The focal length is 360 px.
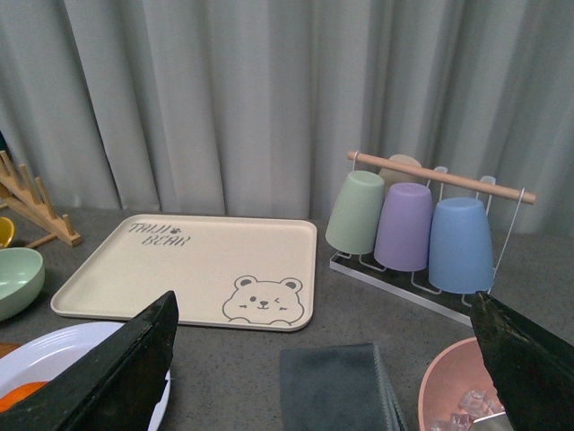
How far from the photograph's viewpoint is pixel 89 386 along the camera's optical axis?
65mm

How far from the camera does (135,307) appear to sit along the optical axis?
0.510 meters

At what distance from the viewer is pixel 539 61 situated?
1.891 feet

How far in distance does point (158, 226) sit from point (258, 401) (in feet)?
1.397

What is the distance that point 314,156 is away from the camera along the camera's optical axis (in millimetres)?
687

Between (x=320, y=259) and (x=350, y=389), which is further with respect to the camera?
(x=320, y=259)

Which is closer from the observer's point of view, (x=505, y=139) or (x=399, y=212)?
(x=399, y=212)

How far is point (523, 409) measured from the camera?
81mm

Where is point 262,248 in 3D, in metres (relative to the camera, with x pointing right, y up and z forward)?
(-0.044, -0.050, 0.636)

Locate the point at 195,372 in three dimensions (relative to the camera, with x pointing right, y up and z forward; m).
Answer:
(-0.109, -0.179, 0.419)

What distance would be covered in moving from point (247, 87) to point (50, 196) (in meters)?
0.517

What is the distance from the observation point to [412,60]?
59.3 cm

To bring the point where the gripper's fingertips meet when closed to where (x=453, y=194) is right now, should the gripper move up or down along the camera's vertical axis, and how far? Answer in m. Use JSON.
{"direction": "up", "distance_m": 0.058}

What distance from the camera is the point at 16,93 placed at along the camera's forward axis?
2.176 feet

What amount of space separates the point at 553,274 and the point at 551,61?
13.42 inches

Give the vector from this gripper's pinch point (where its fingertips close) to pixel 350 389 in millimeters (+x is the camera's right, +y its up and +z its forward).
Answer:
(60, -162, 286)

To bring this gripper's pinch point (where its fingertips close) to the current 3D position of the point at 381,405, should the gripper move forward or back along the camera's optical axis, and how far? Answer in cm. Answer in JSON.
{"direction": "forward", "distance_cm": 26.8}

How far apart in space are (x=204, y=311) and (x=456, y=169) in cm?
51.4

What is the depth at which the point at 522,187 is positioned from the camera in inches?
25.97

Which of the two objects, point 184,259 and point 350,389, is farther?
point 184,259

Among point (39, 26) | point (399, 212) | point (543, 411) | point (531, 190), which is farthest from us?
point (531, 190)

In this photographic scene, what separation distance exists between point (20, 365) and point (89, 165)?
434 millimetres

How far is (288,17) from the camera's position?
0.545m

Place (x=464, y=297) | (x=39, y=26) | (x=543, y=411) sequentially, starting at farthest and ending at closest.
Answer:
(x=39, y=26)
(x=464, y=297)
(x=543, y=411)

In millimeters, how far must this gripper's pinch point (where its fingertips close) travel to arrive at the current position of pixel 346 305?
432

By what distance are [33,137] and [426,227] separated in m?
0.751

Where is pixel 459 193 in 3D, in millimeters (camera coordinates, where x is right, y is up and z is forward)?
(236, 36, 487)
